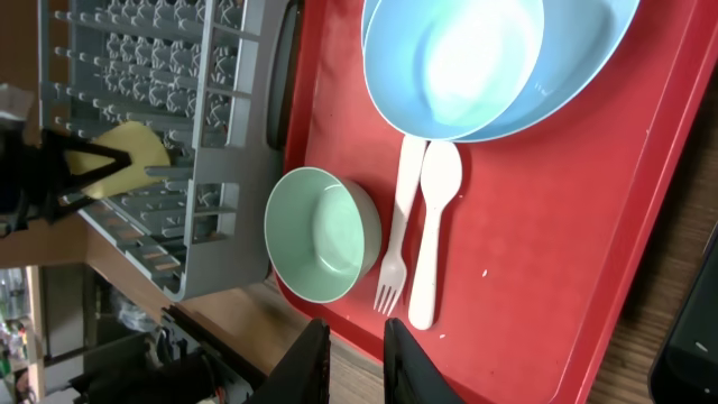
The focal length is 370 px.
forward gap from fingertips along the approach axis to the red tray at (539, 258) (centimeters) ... 14
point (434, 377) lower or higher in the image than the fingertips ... lower
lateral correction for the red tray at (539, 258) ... right
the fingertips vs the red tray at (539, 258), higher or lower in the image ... lower
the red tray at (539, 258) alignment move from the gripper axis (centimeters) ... right by 13, then down by 7
